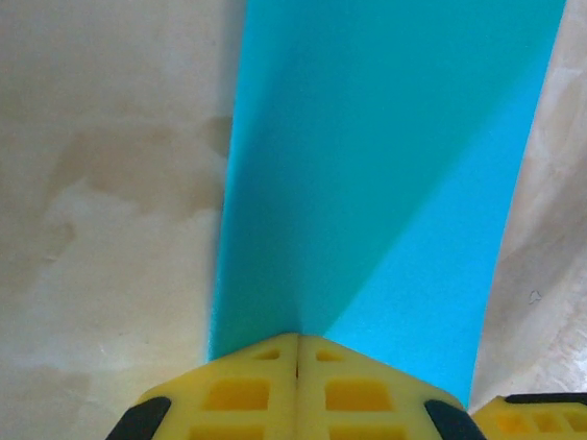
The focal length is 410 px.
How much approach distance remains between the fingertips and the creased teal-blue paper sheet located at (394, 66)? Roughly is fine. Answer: 2 cm
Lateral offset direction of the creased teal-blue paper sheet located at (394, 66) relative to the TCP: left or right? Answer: right
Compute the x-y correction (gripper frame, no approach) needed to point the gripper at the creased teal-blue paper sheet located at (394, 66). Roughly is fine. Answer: right by 2 cm, up by 6 cm
